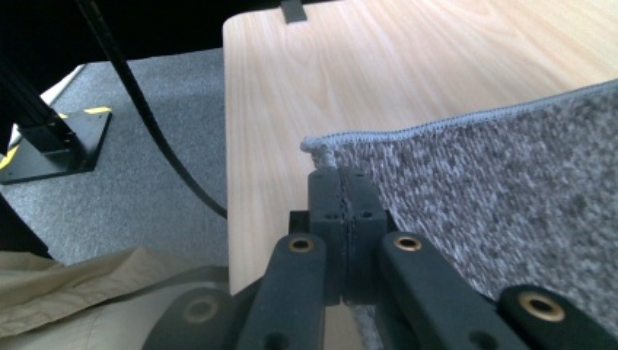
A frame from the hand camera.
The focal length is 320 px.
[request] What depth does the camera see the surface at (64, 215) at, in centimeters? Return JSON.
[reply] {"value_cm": 98.3}
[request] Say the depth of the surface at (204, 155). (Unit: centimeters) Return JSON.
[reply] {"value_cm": 110.9}
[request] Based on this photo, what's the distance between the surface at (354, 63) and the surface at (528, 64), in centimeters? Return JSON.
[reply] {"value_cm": 13.5}
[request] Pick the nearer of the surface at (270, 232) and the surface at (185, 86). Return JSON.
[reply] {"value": "surface at (270, 232)"}
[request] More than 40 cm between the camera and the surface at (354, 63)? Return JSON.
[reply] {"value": false}
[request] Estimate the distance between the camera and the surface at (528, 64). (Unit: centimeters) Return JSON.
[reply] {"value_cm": 24.7}
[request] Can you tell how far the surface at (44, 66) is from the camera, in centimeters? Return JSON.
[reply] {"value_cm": 112.0}
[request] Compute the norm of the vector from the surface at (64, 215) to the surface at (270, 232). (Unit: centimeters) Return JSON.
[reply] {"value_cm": 110.6}
